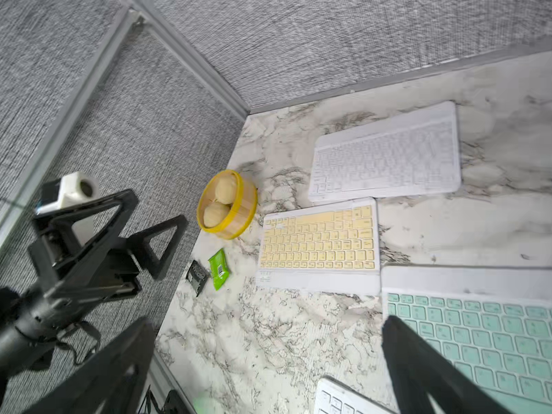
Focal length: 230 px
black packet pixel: (198, 276)
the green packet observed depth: 58 cm.
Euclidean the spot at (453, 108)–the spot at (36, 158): 82 cm.
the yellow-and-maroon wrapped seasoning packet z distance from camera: No yellow-and-maroon wrapped seasoning packet in view.
